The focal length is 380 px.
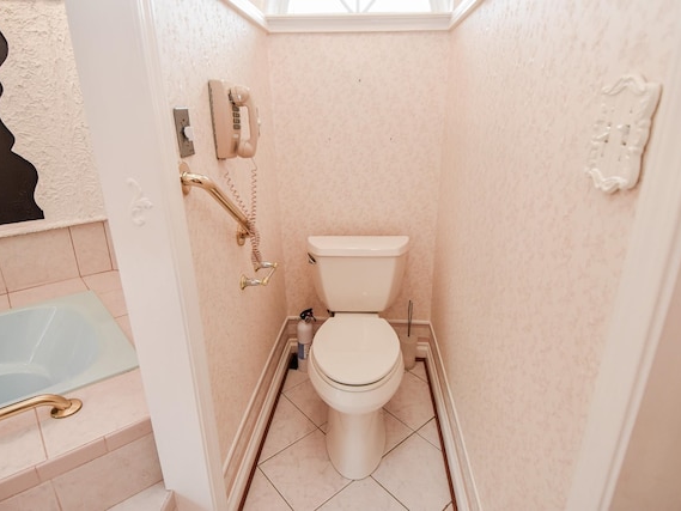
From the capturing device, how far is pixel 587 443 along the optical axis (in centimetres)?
60

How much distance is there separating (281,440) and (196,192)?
1.21 m

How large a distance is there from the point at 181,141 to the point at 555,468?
1050 millimetres

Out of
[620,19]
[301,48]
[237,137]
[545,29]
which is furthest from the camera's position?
[301,48]

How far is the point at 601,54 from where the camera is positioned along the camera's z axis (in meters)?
0.58

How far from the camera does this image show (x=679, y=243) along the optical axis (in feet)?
1.45

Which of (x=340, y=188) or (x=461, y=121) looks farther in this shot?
(x=340, y=188)

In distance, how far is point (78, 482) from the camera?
1.04 metres

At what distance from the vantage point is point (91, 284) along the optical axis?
74.9 inches

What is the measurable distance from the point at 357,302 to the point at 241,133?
3.18 feet

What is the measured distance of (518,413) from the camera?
2.92ft

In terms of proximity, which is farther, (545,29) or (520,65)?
(520,65)

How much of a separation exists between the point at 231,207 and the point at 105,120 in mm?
384

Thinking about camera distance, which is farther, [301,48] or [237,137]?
[301,48]

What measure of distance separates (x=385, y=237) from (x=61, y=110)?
151 cm

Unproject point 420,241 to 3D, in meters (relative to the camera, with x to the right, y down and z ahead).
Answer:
(0.42, -0.08, 2.01)

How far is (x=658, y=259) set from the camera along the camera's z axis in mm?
456

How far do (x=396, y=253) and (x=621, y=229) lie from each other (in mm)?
1235

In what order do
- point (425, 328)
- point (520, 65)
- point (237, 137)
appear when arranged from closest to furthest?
point (520, 65), point (237, 137), point (425, 328)

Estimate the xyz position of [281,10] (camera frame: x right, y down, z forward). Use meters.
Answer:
(-0.28, -1.19, 1.88)

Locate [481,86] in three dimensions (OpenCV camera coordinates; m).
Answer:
(0.46, -0.54, 1.22)

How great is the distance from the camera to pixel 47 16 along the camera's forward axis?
5.13 feet

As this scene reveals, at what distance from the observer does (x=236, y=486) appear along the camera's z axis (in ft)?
4.53
